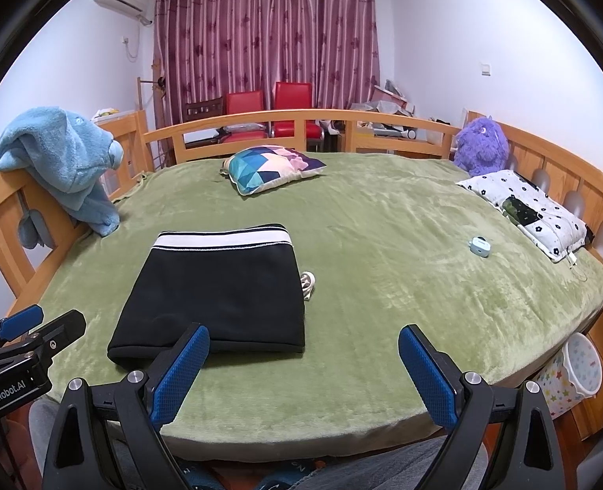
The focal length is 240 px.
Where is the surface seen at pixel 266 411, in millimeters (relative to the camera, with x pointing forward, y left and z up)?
(252, 45, -207)

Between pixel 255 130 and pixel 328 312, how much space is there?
1.87 metres

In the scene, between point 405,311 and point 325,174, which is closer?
point 405,311

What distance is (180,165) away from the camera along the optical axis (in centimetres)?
111.9

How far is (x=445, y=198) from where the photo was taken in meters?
0.80

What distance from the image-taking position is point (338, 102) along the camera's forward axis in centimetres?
222.1

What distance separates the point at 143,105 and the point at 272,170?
2.18 m

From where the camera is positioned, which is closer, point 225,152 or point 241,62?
point 225,152

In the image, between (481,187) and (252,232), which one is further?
(481,187)

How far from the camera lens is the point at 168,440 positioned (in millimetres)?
218

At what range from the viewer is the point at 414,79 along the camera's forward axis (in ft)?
5.69

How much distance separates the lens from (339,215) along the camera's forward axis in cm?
67.3

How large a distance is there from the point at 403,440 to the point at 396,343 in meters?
0.17

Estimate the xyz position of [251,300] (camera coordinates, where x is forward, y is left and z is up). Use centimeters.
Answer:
(35.5, 7.5, -8.2)

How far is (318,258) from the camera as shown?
1.679 feet

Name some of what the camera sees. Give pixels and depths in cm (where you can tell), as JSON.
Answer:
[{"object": "fuzzy purple stuffed toy", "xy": [481, 146], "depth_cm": 95.9}, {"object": "green plush blanket", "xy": [378, 305], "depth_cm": 39.6}, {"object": "geometric-patterned cushion", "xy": [271, 167], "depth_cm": 81.1}, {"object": "light blue fleece garment", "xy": [59, 163]}, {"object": "wall air conditioner", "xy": [120, 0]}, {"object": "white flower-print pillow", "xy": [532, 210]}]

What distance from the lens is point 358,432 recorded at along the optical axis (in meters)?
0.23

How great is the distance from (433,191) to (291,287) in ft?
2.55
